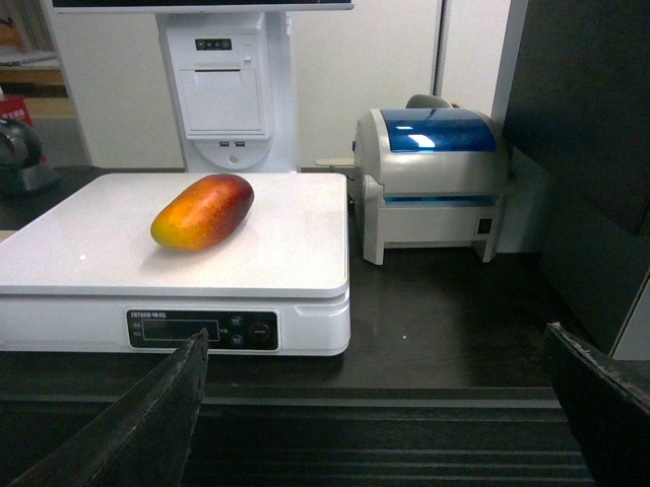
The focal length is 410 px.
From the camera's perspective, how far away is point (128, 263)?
0.378 m

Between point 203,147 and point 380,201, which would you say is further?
point 203,147

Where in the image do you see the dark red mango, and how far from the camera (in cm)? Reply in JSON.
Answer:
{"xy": [204, 212], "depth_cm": 37.3}

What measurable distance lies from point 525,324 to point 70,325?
0.441 metres

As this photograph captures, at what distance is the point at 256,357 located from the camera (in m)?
0.395

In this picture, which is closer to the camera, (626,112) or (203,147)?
(626,112)

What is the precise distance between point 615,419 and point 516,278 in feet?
1.543

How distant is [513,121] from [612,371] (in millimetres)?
448

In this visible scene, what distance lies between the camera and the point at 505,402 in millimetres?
373

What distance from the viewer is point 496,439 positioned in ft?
1.301

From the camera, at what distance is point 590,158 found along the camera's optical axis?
315 millimetres

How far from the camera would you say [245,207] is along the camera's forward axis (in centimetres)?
41.9

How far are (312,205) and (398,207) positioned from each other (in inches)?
4.08

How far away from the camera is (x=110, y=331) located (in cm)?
36.3

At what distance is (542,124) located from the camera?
0.395m

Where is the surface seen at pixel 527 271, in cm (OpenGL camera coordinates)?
(24.9, -2.3, -52.7)

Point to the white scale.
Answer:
(296,245)

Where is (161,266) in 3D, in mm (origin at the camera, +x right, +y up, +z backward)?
(-154, -11, -373)

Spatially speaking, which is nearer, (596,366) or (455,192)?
(596,366)
